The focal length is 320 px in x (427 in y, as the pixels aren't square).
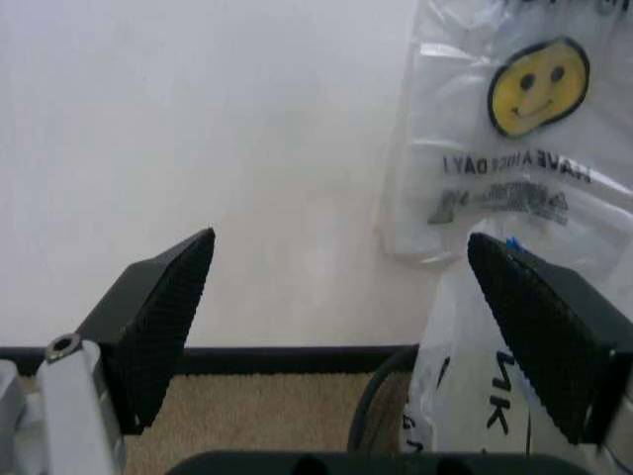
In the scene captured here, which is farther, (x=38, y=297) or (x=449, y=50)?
(x=38, y=297)

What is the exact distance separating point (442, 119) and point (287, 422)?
42.2 cm

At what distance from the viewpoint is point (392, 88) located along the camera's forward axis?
390mm

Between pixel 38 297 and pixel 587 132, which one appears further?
pixel 38 297

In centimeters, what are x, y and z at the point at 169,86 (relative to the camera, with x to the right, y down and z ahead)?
(-17.9, -14.0, 38.7)

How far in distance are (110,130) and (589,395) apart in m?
0.484

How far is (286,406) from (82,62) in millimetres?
470

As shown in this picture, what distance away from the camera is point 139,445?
49.3 centimetres

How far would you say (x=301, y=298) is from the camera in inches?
20.92

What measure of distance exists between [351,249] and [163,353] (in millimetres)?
413

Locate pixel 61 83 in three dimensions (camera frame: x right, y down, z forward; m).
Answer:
(-0.302, -0.139, 0.375)

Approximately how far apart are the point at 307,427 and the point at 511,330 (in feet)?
1.617

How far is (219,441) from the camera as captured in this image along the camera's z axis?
509mm

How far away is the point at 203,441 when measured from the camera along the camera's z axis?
50.7 cm

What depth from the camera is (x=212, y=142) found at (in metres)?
0.419

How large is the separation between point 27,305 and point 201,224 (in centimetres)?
34.2

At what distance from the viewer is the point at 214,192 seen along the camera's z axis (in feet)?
1.468

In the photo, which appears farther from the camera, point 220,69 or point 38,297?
point 38,297

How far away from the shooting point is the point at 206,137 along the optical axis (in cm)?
41.6

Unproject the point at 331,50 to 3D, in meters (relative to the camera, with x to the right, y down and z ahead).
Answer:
(0.018, -0.164, 0.371)

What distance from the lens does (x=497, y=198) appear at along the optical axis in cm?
42.9
